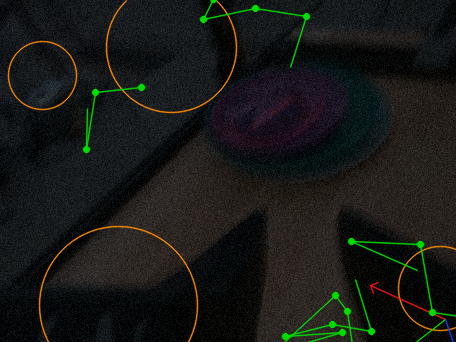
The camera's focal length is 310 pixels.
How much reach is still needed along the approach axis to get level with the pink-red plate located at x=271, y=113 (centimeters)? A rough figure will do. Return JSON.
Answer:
{"estimate_cm": 35}
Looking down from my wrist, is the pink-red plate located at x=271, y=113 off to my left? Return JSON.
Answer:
{"estimate": true}
